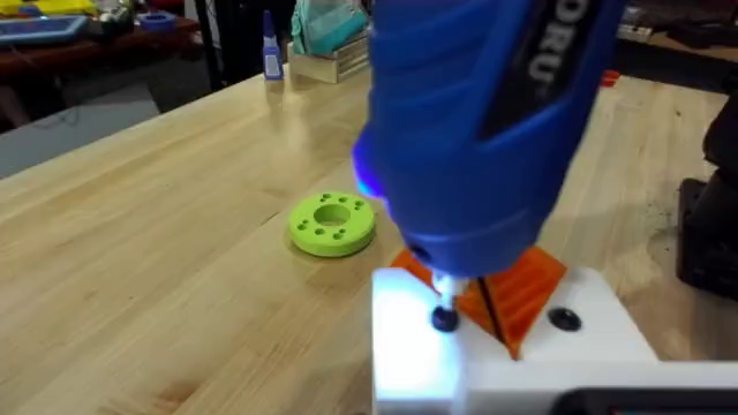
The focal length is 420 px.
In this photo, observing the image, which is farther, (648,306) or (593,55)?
(648,306)

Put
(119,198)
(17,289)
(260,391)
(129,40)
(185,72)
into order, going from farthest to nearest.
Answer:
(185,72), (129,40), (119,198), (17,289), (260,391)

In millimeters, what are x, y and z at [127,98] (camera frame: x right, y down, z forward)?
(-832, -395, 1466)

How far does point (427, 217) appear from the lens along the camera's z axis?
0.112 metres

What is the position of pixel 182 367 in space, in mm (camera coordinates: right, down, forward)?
(-136, 116, 312)

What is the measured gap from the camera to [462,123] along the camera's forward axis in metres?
0.093

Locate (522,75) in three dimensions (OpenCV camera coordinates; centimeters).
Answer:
(3.3, -2.8, 8.7)

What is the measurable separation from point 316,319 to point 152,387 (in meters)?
0.127

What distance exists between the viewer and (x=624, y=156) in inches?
23.00

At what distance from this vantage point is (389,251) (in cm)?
41.7

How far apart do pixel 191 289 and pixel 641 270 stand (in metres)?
0.423

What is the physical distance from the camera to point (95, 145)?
569 millimetres

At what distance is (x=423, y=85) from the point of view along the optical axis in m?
0.095

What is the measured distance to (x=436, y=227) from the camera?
0.368ft

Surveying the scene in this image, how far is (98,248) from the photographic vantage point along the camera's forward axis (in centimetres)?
41.3

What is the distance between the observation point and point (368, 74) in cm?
81.5

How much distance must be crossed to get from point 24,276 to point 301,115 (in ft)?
1.342

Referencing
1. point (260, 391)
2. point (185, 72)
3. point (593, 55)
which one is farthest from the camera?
point (185, 72)

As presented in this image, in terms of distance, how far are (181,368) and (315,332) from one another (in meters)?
0.102

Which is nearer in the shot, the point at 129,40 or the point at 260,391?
the point at 260,391

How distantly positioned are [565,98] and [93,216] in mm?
495

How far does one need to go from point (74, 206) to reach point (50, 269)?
10.0 cm

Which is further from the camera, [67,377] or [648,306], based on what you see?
[648,306]
